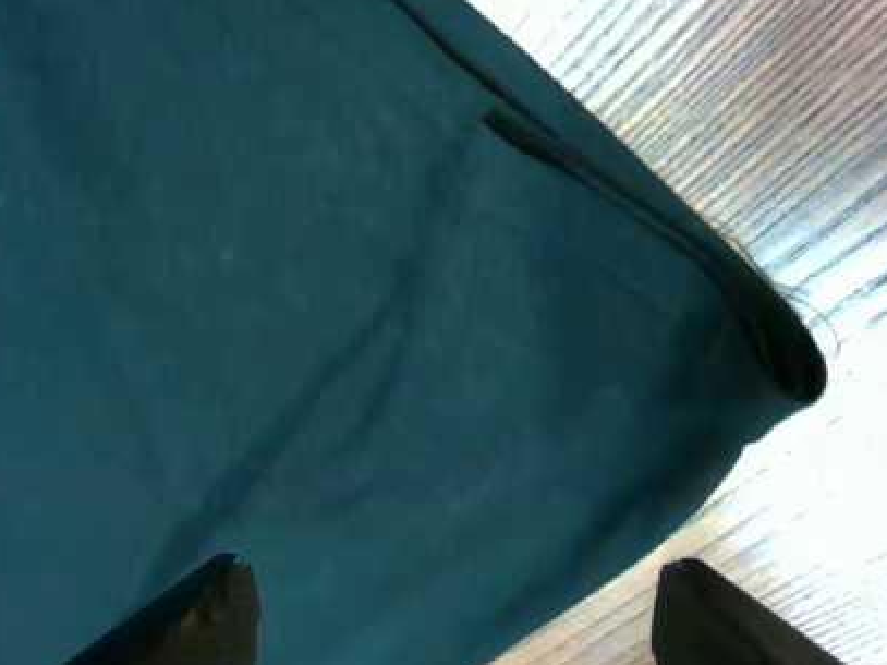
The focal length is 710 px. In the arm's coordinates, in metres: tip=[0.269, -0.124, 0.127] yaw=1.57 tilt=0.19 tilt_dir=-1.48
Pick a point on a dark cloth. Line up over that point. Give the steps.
Dark cloth: pixel (238, 284)
Spot straight below the gripper: (540, 261)
Error right in the picture ≈ -0.102 m
Error up in the picture ≈ -0.016 m
Picture right, in the arm's axes = (cos(yaw), sin(yaw)) = (cos(1.57), sin(1.57)) = (0.001, 1.000)
Picture up, in the arm's axes = (-sin(yaw), cos(yaw)) = (-1.000, 0.001)
Move = error right × picture right + error up × picture up = -0.102 × (0.001, 1.000) + (-0.016) × (-1.000, 0.001) = (0.016, -0.102) m
Target = tip + move = (0.269, -0.124) + (0.016, -0.102) = (0.285, -0.226) m
Distance to move = √(0.016² + (-0.102)²) = 0.103 m
Lined up before the move (within 0.02 m)? 0.103 ≥ 0.02, so no
